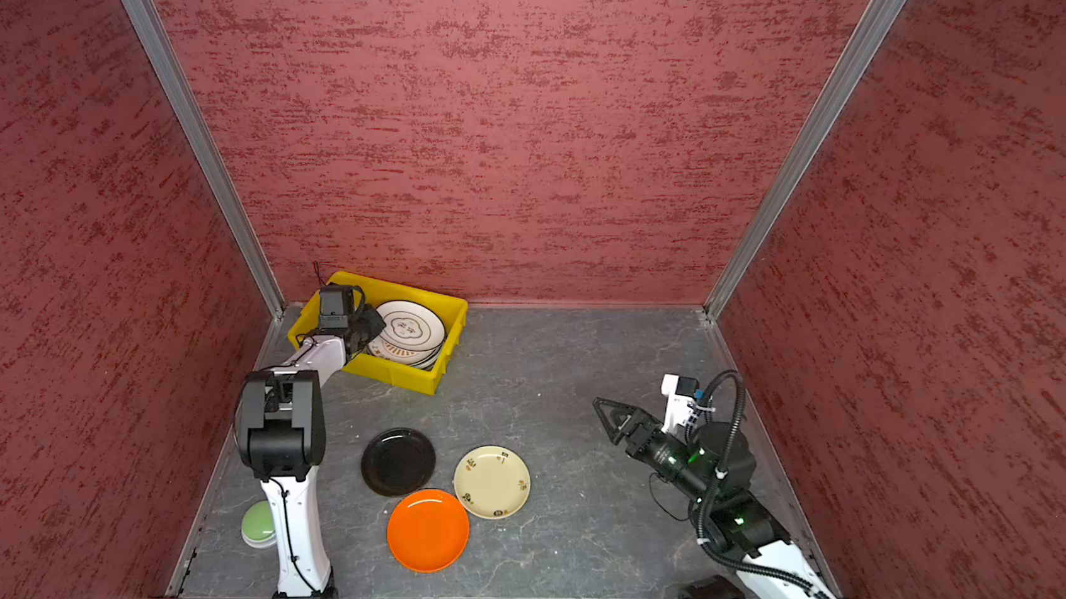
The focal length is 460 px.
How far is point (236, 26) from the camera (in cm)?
78.0
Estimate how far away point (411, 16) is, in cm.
75.8
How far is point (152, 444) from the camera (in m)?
0.80
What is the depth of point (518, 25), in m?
0.77
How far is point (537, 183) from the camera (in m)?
0.99
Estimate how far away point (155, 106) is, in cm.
81.1
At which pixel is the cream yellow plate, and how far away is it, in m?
(493, 482), 0.916 m
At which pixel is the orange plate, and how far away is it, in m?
(428, 531), 0.845 m
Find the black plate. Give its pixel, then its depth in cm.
(397, 462), 92.5 cm
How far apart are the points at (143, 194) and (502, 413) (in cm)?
79.2
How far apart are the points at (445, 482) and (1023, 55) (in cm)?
105.0
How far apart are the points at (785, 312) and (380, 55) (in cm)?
98.0
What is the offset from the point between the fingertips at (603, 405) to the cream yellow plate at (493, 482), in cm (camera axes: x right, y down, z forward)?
-17.6, 17.4, 16.1
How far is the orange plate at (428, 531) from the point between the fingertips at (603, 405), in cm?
39.7
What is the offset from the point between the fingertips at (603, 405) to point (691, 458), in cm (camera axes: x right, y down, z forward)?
7.3, 5.1, -15.2
